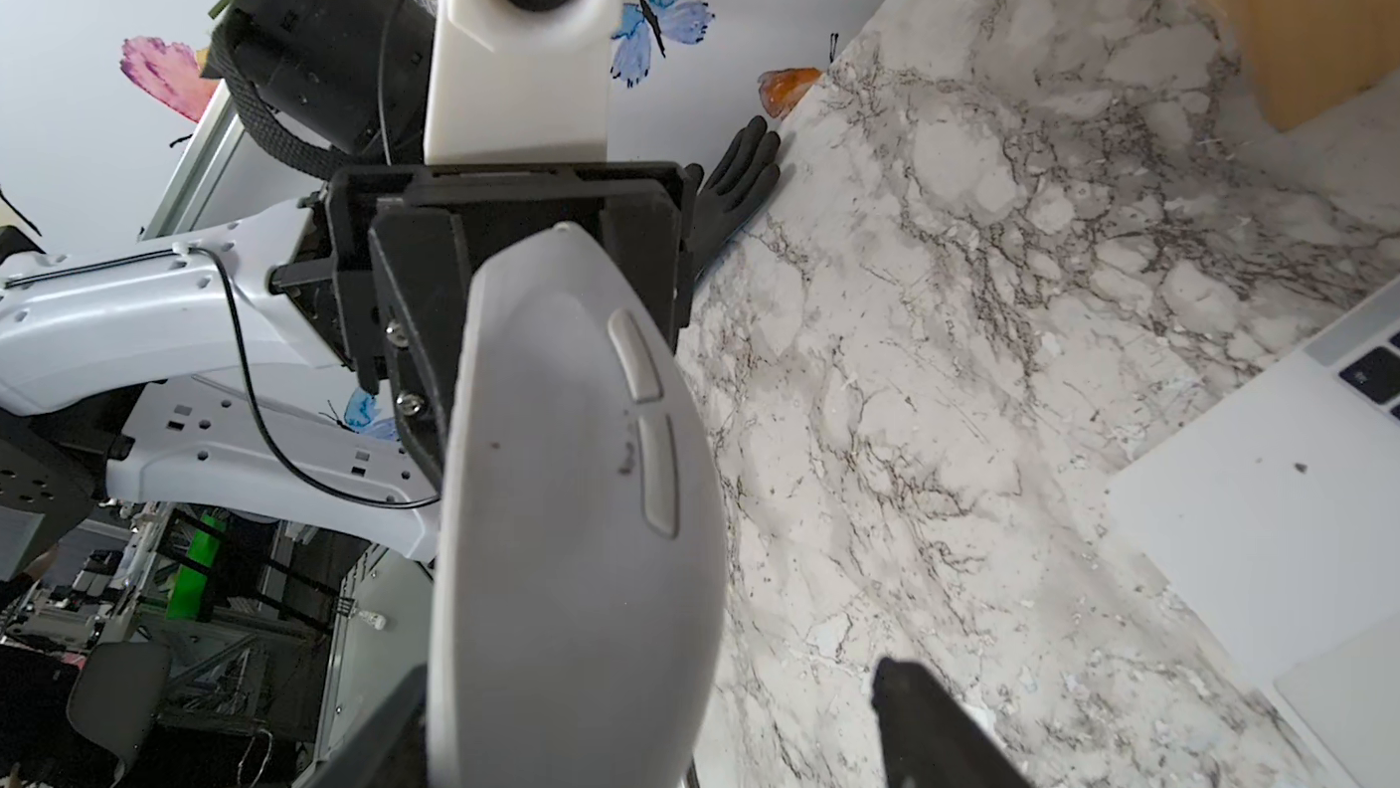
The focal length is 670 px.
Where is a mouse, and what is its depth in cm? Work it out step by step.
Pixel: (576, 561)
Edge pixels: (436, 570), (725, 593)
Apparent span = √((725 − 436)² + (593 − 570)²) = 290 px
Real span ≈ 3.6 cm
Depth = focal length × real span / apparent span = 670 × 3.6 / 290 = 8.3 cm
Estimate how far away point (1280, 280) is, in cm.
29.0
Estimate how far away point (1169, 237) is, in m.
0.330
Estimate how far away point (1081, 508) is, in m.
0.311
